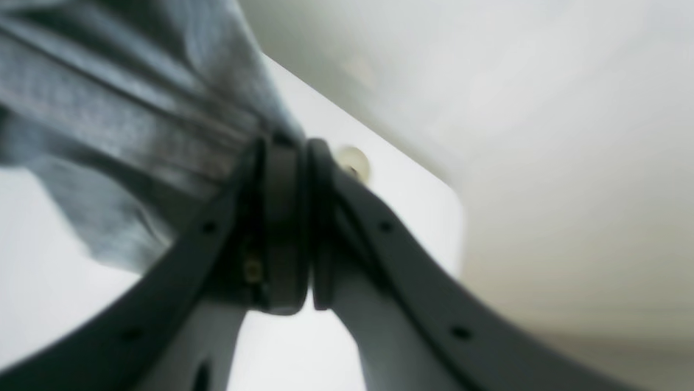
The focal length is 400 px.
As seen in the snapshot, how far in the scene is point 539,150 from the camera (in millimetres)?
700

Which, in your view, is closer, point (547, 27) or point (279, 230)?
point (279, 230)

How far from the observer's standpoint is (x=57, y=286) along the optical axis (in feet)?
1.089

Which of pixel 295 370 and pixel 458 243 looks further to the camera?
pixel 458 243

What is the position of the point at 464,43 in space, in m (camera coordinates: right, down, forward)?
(0.155, -0.205, 0.561)

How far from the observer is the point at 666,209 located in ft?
2.428

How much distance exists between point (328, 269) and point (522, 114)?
62.0cm

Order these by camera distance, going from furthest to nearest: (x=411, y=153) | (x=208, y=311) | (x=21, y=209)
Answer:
(x=411, y=153) → (x=21, y=209) → (x=208, y=311)

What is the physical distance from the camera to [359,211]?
8.8 cm

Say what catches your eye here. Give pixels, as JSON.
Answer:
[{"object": "T-shirt", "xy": [70, 85]}]

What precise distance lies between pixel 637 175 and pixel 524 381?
2.523 ft

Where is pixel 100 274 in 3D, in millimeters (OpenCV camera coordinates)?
(-234, 75, 359)

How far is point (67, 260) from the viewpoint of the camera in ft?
1.119

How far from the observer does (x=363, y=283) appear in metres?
0.082

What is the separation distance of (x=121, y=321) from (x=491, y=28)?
57.2 cm

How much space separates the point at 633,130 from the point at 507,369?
0.687 m

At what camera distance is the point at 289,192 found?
3.74 inches

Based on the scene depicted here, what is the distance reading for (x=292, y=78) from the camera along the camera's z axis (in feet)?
1.794
